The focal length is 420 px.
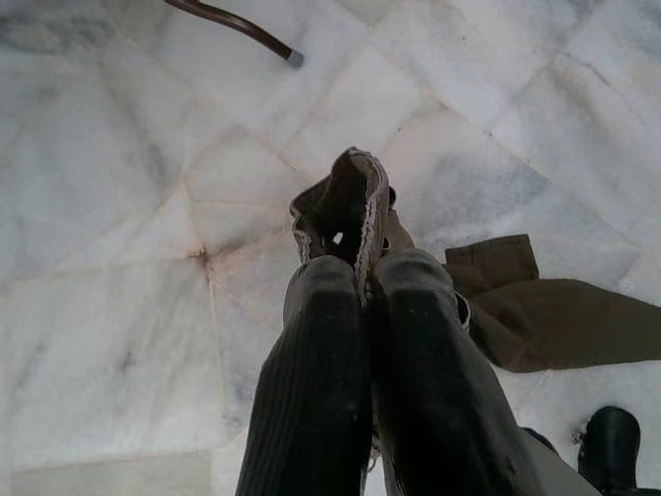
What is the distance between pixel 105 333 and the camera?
664 millimetres

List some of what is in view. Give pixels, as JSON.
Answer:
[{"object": "brown garment", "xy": [347, 202]}]

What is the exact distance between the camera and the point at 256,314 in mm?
644

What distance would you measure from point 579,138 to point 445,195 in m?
0.244

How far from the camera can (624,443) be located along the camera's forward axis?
0.583 metres

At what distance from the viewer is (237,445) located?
0.622 metres

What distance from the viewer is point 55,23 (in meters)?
0.833

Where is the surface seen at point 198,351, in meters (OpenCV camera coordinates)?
(-0.212, 0.160, 0.646)

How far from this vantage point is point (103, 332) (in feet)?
2.185

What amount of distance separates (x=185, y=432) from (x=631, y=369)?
2.232ft

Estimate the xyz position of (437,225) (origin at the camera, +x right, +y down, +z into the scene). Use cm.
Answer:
(16.4, -3.8, 66.2)

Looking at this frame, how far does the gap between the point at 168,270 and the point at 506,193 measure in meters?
0.561

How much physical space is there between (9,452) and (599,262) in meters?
0.965

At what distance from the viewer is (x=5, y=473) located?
2.087 ft

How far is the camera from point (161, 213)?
2.257 ft
